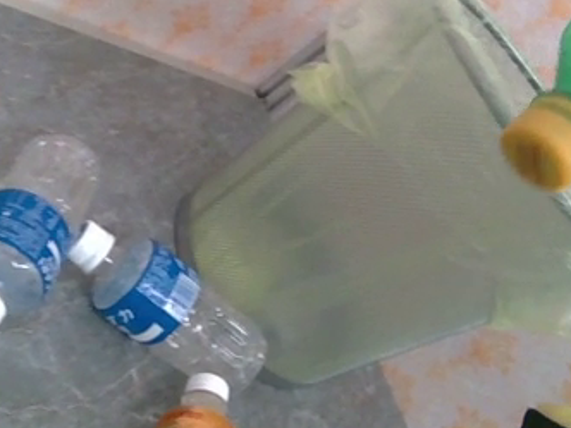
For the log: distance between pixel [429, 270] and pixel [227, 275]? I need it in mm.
154 mm
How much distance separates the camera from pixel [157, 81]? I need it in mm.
698 mm
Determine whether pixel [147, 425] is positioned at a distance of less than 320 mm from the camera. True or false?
False
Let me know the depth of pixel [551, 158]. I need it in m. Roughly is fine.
0.25 m
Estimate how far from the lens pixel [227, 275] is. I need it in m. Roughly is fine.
0.54 m
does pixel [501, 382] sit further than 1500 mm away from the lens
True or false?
False
